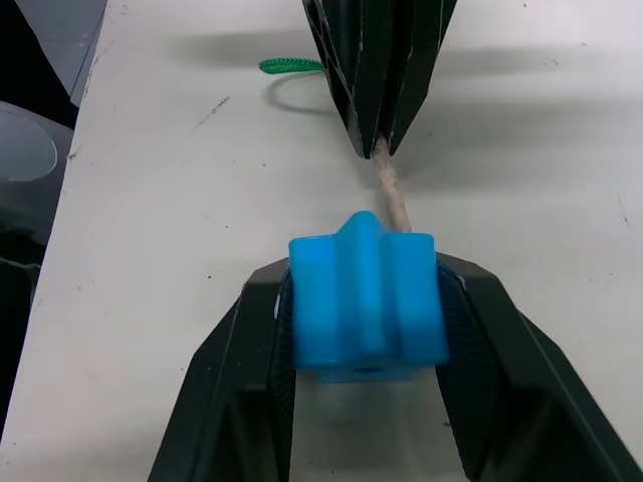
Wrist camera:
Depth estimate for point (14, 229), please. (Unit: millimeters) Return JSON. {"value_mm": 272}
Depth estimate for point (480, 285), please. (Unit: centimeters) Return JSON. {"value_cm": 7.3}
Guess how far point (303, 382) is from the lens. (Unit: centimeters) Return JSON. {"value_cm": 9.3}
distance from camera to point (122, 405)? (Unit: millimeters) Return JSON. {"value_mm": 89}
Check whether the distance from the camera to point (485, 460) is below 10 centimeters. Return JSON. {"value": true}
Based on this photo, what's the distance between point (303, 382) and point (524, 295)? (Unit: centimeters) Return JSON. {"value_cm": 6.2}
